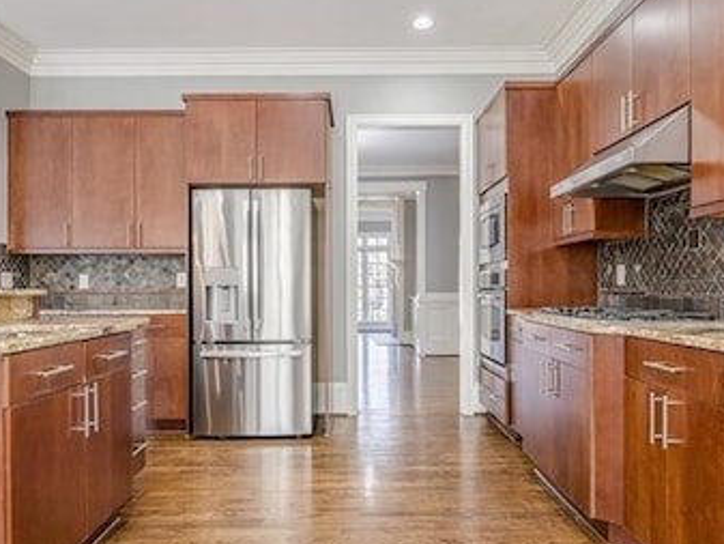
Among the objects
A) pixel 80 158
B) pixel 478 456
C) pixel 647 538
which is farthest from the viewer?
pixel 80 158

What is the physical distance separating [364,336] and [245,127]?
322 inches

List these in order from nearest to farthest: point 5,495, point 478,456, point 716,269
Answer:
point 5,495
point 716,269
point 478,456

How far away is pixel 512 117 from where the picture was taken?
417 cm

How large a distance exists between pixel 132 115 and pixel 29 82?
0.98m

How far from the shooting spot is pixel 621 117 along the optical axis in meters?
3.17

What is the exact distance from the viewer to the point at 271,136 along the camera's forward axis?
4.48 metres

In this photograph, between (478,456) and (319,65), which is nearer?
(478,456)

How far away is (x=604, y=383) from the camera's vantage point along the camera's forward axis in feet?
8.36

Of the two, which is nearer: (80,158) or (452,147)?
(80,158)

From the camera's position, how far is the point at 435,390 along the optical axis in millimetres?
6272

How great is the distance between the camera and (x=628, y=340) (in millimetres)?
2435

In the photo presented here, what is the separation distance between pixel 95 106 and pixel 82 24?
74cm

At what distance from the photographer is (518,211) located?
13.6 feet

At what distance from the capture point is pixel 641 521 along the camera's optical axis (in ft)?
7.59

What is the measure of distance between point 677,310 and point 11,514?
3030mm

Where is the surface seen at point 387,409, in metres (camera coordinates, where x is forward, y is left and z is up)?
(5.32, -0.21, -1.15)

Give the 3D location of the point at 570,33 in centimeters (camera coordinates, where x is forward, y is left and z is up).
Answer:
(454, -144, 165)

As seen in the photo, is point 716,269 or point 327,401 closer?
point 716,269

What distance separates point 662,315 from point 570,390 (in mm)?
630

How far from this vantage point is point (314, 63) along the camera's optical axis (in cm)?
507

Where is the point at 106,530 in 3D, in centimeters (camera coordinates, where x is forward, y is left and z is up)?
(272, 110, -111)

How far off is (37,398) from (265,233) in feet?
8.08
